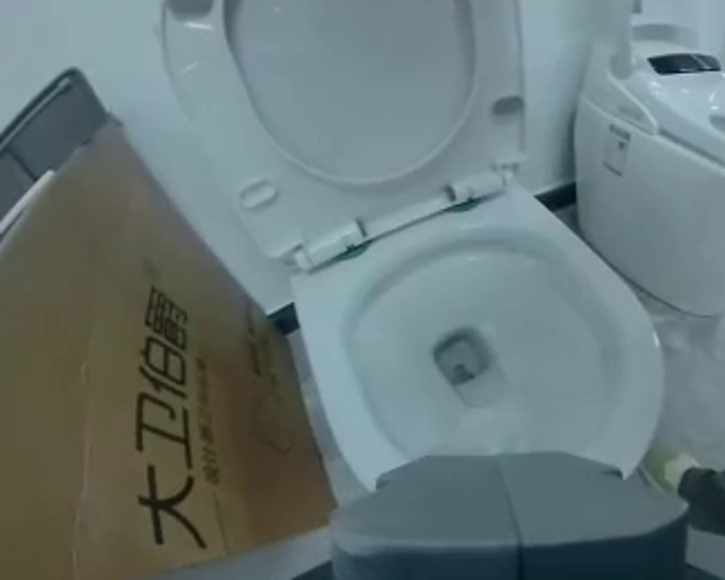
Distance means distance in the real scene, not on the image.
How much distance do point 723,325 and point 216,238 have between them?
3.988 feet

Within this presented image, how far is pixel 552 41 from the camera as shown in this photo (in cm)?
60.4

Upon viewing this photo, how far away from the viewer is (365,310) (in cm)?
45.6

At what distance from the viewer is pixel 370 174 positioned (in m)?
0.40

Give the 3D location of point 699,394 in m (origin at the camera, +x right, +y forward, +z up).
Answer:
(0.708, 0.454, -0.214)

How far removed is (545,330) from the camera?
0.41m

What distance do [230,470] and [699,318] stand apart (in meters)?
1.03

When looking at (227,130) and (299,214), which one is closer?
(227,130)

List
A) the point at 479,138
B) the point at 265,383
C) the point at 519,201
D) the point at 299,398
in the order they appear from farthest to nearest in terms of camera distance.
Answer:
the point at 299,398 → the point at 265,383 → the point at 519,201 → the point at 479,138

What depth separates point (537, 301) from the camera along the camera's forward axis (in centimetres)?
42.4

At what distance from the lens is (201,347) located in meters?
0.53

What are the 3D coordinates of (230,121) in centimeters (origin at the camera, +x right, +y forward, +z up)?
(-13.5, 33.5, 16.2)

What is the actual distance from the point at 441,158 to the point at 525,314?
245 millimetres

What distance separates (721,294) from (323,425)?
3.227 ft

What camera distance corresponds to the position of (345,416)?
1.050 feet

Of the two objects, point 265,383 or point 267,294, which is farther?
point 267,294

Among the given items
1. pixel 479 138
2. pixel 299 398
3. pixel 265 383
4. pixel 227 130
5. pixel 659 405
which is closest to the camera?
pixel 659 405

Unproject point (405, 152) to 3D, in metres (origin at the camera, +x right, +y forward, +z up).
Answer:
(0.044, 0.395, 0.163)

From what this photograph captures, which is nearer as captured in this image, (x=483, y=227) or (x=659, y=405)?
(x=659, y=405)

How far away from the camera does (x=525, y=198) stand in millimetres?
442

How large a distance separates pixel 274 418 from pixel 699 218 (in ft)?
2.98

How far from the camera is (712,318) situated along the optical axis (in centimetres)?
53.8

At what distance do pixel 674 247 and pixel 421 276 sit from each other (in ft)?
1.94
